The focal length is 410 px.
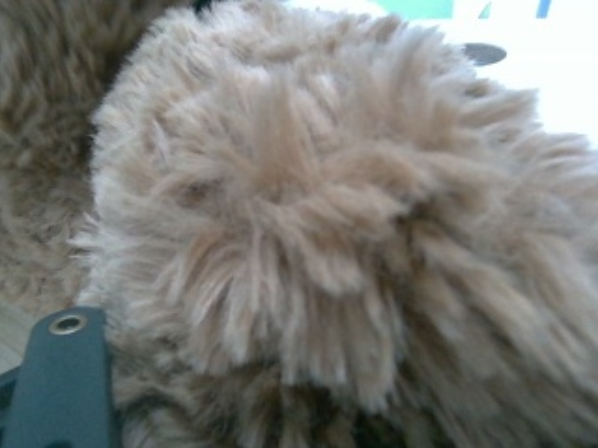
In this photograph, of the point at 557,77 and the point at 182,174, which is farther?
the point at 557,77

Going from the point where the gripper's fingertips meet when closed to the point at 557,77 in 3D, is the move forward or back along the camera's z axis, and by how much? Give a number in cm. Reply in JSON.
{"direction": "forward", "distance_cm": 16.4}

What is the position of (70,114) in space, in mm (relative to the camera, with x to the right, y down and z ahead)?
(-68, -32, 114)

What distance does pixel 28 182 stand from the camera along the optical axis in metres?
0.122

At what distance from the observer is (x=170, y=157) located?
0.243ft

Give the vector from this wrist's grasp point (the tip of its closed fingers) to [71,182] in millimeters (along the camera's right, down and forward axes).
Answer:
(-70, -20, 8)

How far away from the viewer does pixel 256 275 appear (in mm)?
62

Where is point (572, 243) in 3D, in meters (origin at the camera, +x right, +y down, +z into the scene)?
(0.038, 0.003, 0.060)

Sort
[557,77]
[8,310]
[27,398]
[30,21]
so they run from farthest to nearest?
1. [557,77]
2. [8,310]
3. [30,21]
4. [27,398]

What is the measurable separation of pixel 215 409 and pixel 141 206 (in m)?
0.038

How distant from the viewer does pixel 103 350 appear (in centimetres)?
7.1

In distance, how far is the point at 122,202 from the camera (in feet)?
0.249

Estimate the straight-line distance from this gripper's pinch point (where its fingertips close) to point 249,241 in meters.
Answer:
0.048

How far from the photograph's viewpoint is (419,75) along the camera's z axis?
72 mm

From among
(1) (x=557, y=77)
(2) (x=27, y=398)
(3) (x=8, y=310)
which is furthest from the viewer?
(1) (x=557, y=77)

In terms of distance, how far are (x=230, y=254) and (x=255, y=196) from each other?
10 millimetres

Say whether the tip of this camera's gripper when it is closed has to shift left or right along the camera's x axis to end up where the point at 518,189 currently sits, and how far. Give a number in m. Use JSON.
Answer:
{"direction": "right", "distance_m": 0.034}

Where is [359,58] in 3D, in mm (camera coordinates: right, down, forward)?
(11, -30, 75)

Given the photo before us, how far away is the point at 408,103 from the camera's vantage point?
6.9cm

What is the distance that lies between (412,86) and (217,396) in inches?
2.41

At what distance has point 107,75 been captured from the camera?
0.111m

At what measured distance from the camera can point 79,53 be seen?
0.106 metres

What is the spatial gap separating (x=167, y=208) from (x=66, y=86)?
68 mm

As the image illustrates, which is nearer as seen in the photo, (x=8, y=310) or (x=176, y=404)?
(x=176, y=404)

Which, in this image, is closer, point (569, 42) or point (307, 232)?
point (307, 232)

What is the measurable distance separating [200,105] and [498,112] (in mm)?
52

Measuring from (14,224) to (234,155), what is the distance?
0.339 feet
